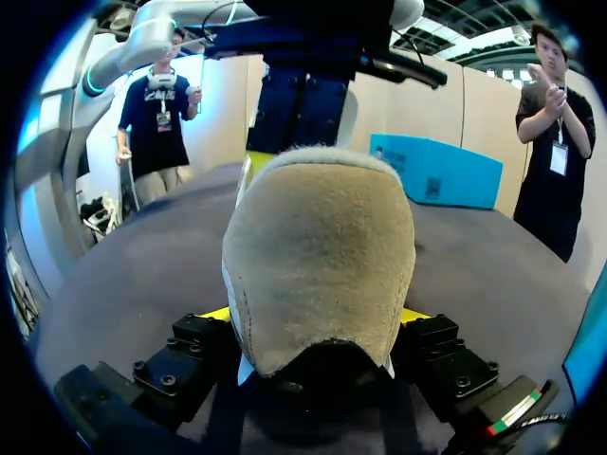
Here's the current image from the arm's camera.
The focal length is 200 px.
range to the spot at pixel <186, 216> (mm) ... 303
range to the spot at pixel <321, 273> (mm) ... 53
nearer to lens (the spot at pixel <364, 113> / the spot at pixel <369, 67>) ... spot at pixel <369, 67>
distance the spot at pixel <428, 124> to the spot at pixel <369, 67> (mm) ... 1983
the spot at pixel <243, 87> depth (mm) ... 1470
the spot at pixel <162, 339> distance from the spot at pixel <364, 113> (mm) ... 1904
